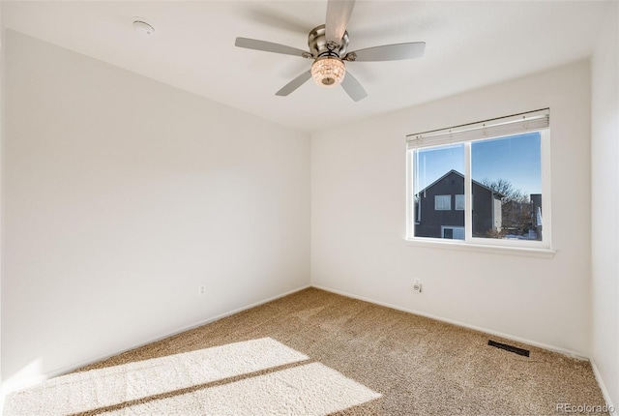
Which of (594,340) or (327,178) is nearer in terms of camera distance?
(594,340)

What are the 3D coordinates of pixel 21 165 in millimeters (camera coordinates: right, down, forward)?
(-1966, -287, 1757)

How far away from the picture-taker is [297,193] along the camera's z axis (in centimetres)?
384

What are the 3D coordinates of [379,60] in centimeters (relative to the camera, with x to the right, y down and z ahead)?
(46, -98, 170)

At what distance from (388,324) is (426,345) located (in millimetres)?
463

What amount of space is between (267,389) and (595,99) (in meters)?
3.18

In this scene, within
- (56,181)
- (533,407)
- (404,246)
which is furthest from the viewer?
(404,246)

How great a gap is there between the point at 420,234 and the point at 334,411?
212 cm

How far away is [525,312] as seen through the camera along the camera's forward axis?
2.31 m

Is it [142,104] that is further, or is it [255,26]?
[142,104]

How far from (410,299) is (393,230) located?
819mm

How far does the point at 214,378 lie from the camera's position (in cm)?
186

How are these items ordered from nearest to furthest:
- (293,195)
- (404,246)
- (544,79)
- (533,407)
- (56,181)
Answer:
(533,407)
(56,181)
(544,79)
(404,246)
(293,195)

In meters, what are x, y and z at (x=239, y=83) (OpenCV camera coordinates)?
(-0.66, -1.18, 2.43)

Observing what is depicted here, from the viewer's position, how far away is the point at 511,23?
5.41ft

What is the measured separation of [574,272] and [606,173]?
0.89 metres

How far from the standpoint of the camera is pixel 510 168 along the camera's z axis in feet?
8.18

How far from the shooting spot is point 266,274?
11.1 feet

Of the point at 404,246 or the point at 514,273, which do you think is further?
the point at 404,246

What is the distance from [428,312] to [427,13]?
9.04 ft

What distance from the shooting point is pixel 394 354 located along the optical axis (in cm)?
217

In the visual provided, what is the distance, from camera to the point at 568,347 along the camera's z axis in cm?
213

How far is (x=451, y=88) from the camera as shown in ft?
8.29
